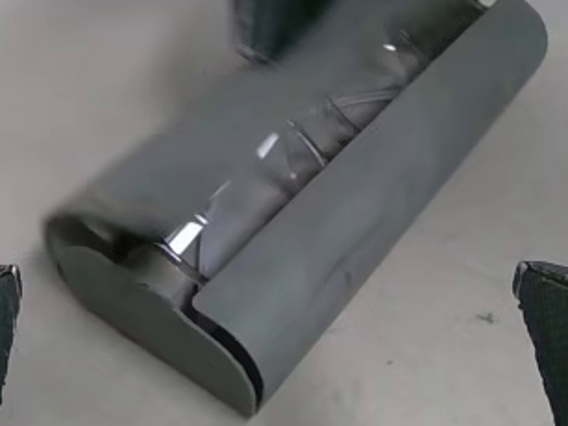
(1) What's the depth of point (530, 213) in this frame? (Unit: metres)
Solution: 0.208
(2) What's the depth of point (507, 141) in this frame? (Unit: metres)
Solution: 0.230
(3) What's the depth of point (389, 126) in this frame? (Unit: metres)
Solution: 0.190
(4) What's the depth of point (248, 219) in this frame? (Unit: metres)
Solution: 0.161
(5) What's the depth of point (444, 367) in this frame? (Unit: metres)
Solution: 0.172
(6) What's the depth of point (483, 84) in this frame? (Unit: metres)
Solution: 0.213
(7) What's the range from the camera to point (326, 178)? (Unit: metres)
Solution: 0.174
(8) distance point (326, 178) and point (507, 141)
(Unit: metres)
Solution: 0.082
